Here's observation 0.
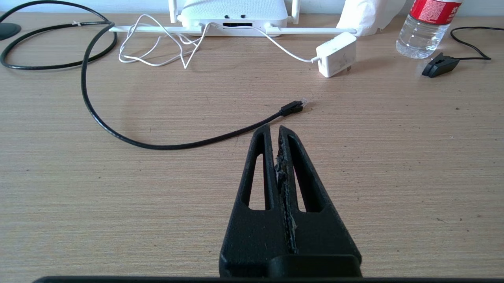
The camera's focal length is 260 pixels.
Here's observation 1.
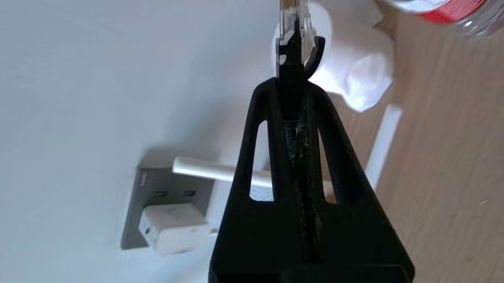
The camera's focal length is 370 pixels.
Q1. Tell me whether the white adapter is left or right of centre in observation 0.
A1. Right

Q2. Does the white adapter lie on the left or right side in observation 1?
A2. Left

